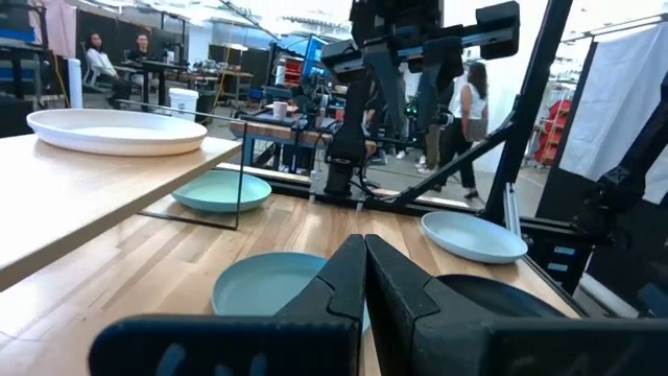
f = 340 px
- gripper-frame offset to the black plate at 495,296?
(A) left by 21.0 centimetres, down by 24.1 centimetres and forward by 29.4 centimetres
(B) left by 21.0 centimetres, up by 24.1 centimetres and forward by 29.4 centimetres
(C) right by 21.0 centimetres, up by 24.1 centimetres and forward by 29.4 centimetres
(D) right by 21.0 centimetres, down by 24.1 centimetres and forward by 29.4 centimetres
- D
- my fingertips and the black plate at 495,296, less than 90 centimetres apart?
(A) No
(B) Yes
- B
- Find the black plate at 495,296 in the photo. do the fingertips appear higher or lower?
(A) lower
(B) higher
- B
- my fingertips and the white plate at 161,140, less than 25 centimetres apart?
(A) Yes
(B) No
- B
